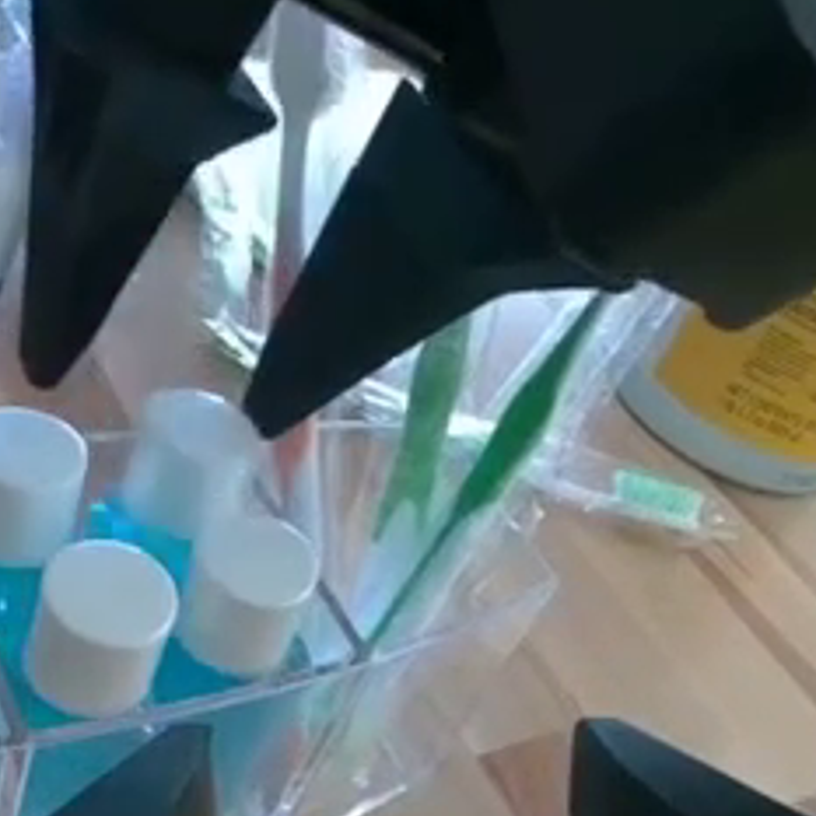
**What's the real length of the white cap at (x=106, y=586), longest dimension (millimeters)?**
approx. 30 mm

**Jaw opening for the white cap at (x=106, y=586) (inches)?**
approx. 0.8 in

